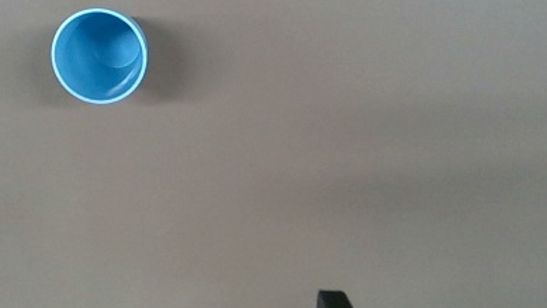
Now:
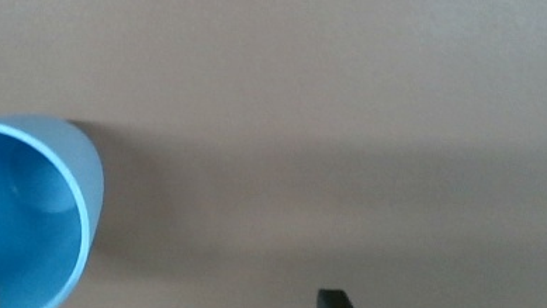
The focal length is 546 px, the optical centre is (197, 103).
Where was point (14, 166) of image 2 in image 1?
[97, 45]
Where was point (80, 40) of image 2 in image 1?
out of view
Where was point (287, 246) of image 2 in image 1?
[248, 80]
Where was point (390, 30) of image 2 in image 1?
out of view
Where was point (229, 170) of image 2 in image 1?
[214, 39]
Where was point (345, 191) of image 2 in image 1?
[278, 47]
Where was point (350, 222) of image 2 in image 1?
[282, 64]
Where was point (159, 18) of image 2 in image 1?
out of view
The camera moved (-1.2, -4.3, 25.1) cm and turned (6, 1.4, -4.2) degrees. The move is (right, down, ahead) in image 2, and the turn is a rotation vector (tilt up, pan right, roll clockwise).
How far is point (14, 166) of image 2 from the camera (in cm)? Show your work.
In image 1: (97, 45)
Lens distortion: small
With the camera's turn undone = (97, 45) rotated by (-6, -1.4, 4.2) degrees = (86, 95)
Disparity in x = 86 − 14 = 72 px
Pixels from centre = 86 − 197 = -111 px
Depth = (focal length × move right − pixels from centre × move ahead) ÷ disparity = (546 × (-1.2) − (-111) × 25.1) ÷ 72 = (-655.2 − (-2786.1)) ÷ 72 = 2130.9 ÷ 72 = 29.6 cm
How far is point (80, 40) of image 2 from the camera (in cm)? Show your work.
In image 1: out of view, so can't triangulate
Depth ≈ 29.0 cm
